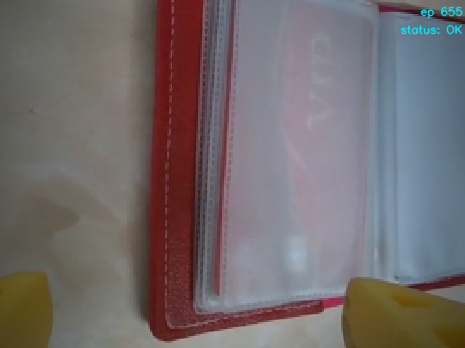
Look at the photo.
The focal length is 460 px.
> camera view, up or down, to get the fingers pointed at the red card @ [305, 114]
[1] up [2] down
1
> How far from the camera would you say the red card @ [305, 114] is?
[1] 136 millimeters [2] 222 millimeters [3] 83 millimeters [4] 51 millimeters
1
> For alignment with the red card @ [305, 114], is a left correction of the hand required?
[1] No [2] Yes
1
